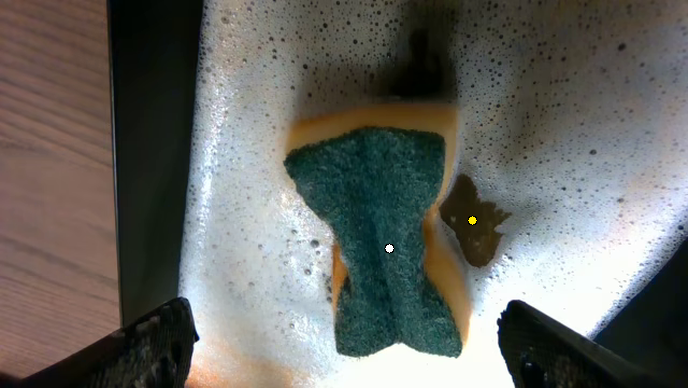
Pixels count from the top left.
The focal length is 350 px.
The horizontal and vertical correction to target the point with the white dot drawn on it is 0.013 meters to the right and 0.014 meters up.
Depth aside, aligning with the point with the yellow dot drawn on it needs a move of 0.048 meters to the right and 0.007 meters up.
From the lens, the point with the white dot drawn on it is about 0.100 meters away.
